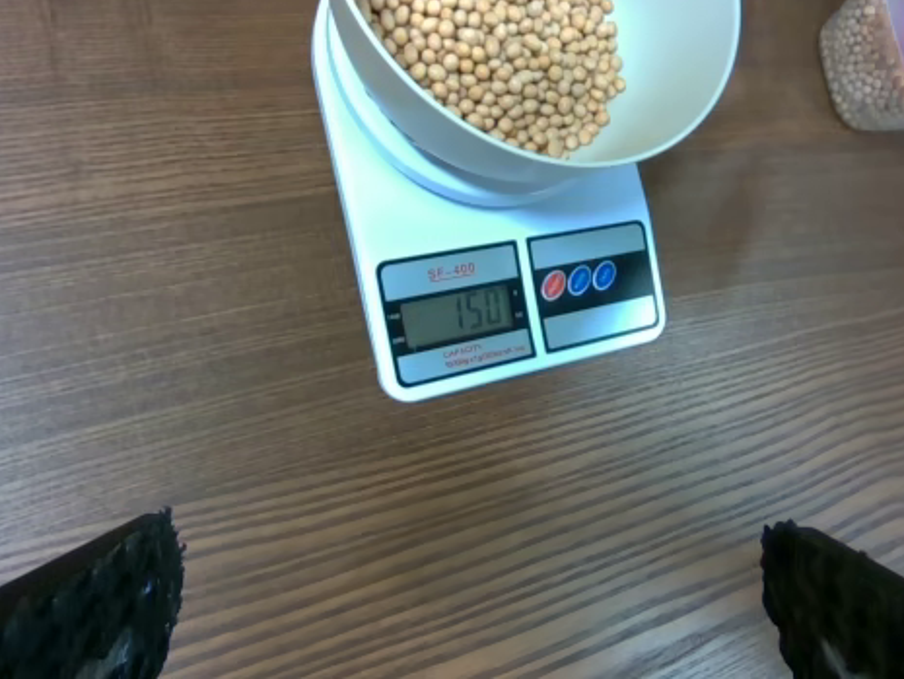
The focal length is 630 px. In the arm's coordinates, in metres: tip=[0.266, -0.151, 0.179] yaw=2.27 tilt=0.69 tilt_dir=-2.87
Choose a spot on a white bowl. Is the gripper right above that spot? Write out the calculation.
White bowl: at (691, 67)
Spot straight below the gripper: (338, 474)
Offset right in the picture ~ 0.126 m
Offset up in the picture ~ 0.171 m
Picture right, in the arm's axes = (cos(yaw), sin(yaw)) = (cos(2.27), sin(2.27)) = (-0.644, 0.765)
Picture up, in the arm's axes = (-sin(yaw), cos(yaw)) = (-0.765, -0.644)
Move = offset right * picture right + offset up * picture up = 0.126 * (-0.644, 0.765) + 0.171 * (-0.765, -0.644) = (-0.212, -0.014) m
Target = tip + move = (0.266, -0.151) + (-0.212, -0.014) = (0.054, -0.165) m
Distance to move = sqrt((-0.212)**2 + (-0.014)**2) = 0.212 m
Lined up (within 0.02 m)? 0.212 >= 0.02, so no
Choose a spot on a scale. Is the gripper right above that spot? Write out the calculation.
Scale: at (516, 300)
Spot straight below the gripper: (338, 474)
Offset right in the picture ~ 0.076 m
Offset up in the picture ~ 0.080 m
Picture right, in the arm's axes = (cos(yaw), sin(yaw)) = (cos(2.27), sin(2.27)) = (-0.644, 0.765)
Picture up, in the arm's axes = (-sin(yaw), cos(yaw)) = (-0.765, -0.644)
Move = offset right * picture right + offset up * picture up = 0.076 * (-0.644, 0.765) + 0.080 * (-0.765, -0.644) = (-0.110, 0.007) m
Target = tip + move = (0.266, -0.151) + (-0.110, 0.007) = (0.156, -0.144) m
Distance to move = sqrt((-0.110)**2 + 0.007**2) = 0.110 m
Lined up (within 0.02 m)? 0.110 >= 0.02, so no
